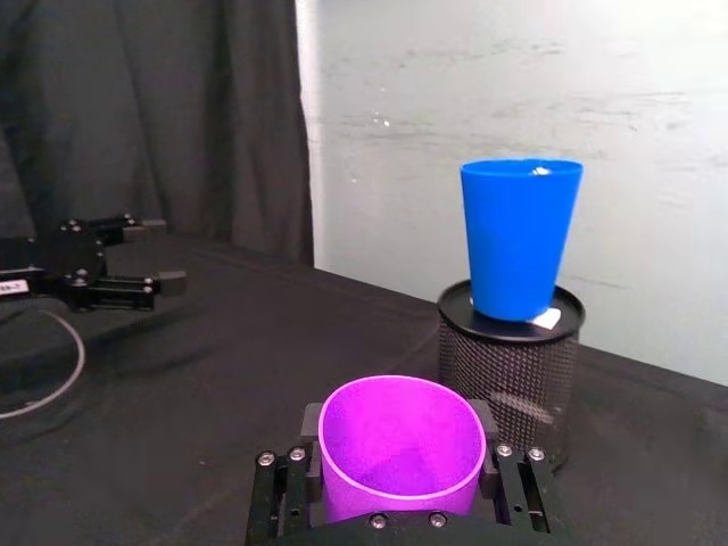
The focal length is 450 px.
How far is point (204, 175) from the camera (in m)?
0.856
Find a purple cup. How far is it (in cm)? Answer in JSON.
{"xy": [403, 440], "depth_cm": 16.7}
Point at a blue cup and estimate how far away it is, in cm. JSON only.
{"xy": [519, 199], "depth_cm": 21.5}
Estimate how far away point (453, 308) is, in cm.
27.0
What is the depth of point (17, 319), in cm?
49.8
